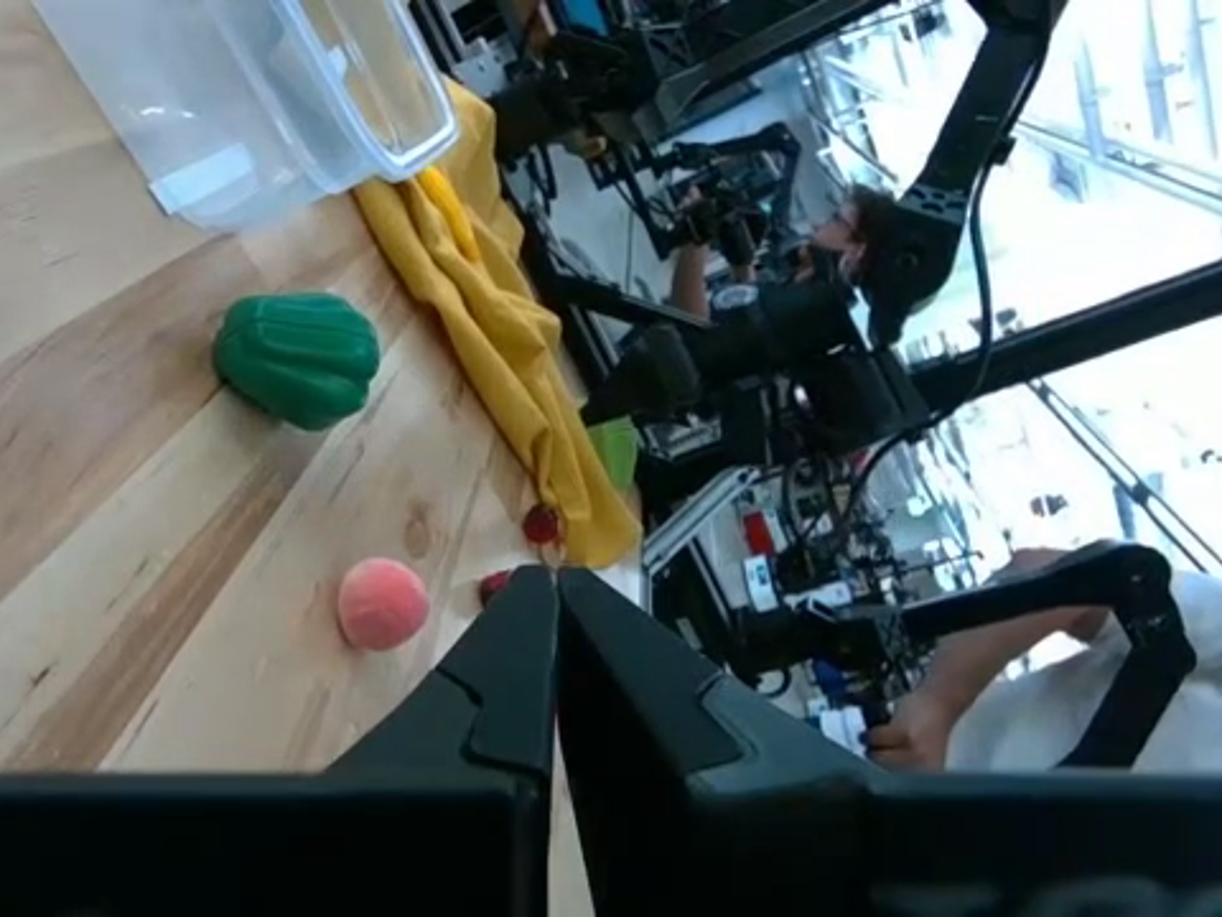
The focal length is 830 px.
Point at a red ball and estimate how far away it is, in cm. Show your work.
Pixel: (380, 597)
Opposite edges: (383, 559), (383, 648)
Span in pixels = 648 − 559 = 89 px
Real span ≈ 3.3 cm
Distance = focal length × real span ÷ span in pixels = 830 × 3.3 ÷ 89 = 30.8 cm
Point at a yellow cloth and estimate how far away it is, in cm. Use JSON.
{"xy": [444, 230], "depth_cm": 49.4}
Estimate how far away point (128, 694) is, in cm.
21.2
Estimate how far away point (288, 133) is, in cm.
25.9
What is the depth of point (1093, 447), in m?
3.638
